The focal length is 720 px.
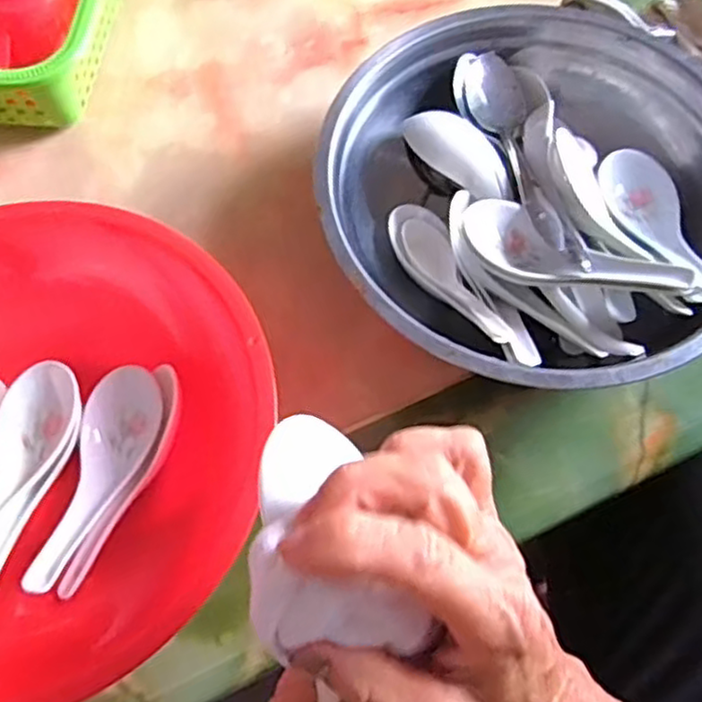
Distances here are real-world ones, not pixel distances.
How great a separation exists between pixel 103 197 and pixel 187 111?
0.300 ft

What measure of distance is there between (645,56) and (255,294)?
0.294 metres

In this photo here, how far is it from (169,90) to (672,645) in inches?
20.33

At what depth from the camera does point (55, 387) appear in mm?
408

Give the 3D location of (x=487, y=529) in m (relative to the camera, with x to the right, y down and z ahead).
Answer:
(0.046, 0.060, 0.244)

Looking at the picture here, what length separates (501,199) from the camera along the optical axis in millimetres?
422

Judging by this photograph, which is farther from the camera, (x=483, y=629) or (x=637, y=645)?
(x=637, y=645)

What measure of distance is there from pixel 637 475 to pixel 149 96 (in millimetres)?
422

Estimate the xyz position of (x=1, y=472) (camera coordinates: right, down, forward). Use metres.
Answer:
(-0.186, 0.064, 0.394)

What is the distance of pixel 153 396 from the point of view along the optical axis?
1.340 ft

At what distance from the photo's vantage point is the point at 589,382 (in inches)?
14.13

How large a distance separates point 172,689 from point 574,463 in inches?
9.69

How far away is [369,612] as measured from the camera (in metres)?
0.225

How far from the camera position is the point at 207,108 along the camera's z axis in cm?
52.2

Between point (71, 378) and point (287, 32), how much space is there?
0.315m

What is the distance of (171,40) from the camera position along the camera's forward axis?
54.7cm

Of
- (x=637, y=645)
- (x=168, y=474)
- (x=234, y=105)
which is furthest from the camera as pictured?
(x=234, y=105)

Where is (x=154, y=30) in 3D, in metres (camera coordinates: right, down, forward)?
(-0.151, -0.247, 0.552)

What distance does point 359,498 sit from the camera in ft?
0.750

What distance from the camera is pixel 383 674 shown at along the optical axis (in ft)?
0.760

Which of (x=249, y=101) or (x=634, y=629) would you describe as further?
(x=249, y=101)

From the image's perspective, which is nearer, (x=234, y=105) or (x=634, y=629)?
(x=634, y=629)

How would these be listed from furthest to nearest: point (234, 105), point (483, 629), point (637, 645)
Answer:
point (234, 105) → point (637, 645) → point (483, 629)
